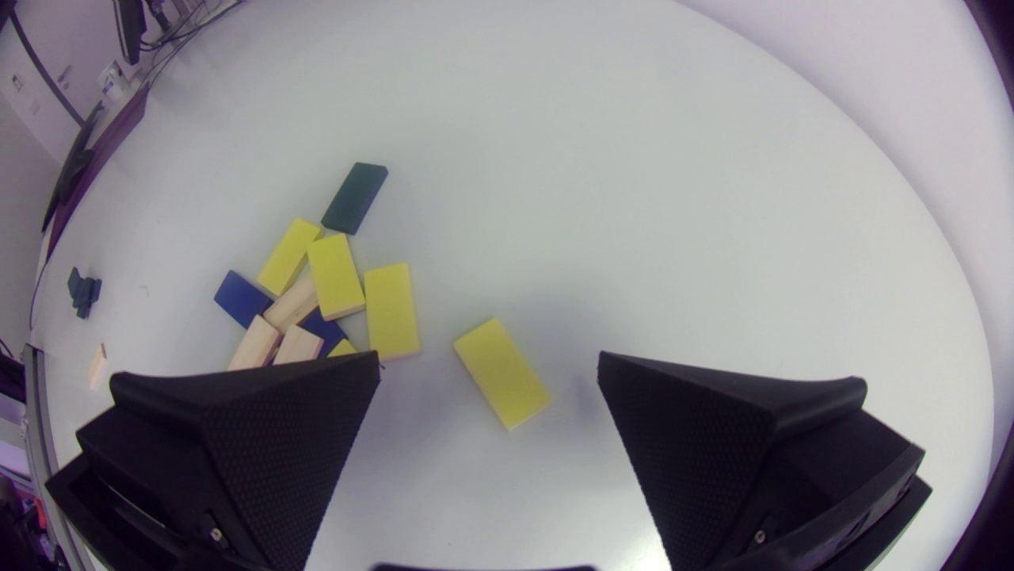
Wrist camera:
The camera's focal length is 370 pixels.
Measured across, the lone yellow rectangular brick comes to 0.022 m.
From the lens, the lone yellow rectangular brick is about 0.137 m away.
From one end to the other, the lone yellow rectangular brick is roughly 0.042 m.
